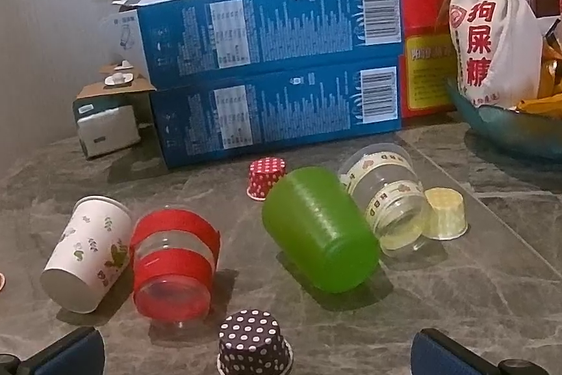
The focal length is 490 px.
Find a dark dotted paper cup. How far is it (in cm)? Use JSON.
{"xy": [255, 357], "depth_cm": 28.9}
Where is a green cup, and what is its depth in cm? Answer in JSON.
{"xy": [313, 219], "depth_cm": 35.1}
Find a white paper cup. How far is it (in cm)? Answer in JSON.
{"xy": [89, 260], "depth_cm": 36.4}
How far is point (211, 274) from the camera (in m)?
0.348
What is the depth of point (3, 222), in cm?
55.3
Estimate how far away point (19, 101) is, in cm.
77.2
